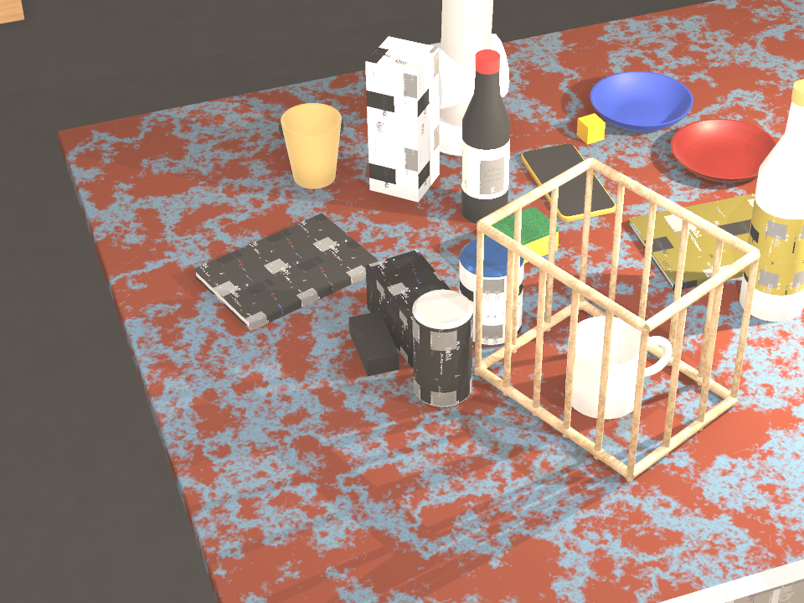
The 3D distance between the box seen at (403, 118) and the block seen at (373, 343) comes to 0.33 meters.
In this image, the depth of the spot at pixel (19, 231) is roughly 3.25 meters.
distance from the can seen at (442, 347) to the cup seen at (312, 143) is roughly 0.45 meters
